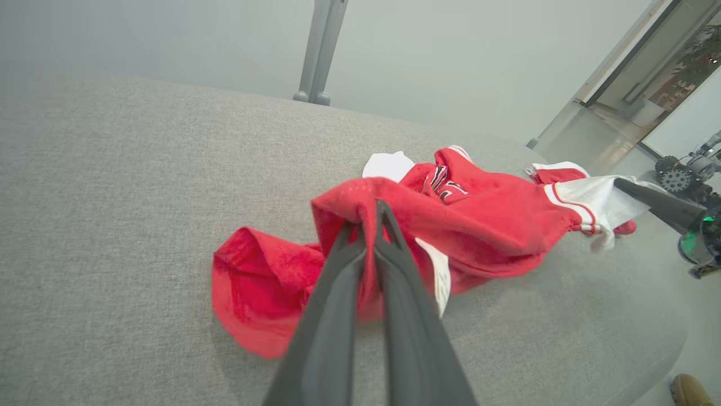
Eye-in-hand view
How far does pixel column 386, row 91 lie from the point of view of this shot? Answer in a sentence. The camera sees pixel column 386, row 91 at a depth of 0.83 meters.
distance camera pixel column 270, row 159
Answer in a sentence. In this image, the depth of pixel column 270, row 159 is roughly 0.31 meters.
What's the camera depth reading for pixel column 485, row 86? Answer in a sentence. From where the picture was taken, pixel column 485, row 86 is about 0.91 meters away.
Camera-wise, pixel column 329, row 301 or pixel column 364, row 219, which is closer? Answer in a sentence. The nearer to the camera, of pixel column 329, row 301 and pixel column 364, row 219, is pixel column 329, row 301.
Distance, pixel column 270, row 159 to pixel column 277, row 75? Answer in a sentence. Going straight from pixel column 270, row 159 to pixel column 277, row 75 covers 0.48 meters.
